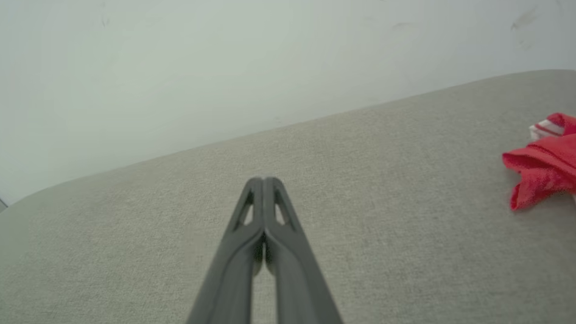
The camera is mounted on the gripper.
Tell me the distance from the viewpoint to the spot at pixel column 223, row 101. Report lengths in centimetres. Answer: The depth is 65.1 centimetres.
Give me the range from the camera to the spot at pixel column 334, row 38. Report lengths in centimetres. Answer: Its depth is about 57.9 centimetres.
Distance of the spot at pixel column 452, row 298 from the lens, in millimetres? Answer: Approximately 202 millimetres.
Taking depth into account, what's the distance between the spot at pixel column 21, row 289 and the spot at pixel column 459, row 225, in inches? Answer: About 18.6 inches apart.
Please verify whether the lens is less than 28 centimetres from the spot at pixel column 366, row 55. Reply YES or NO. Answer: NO
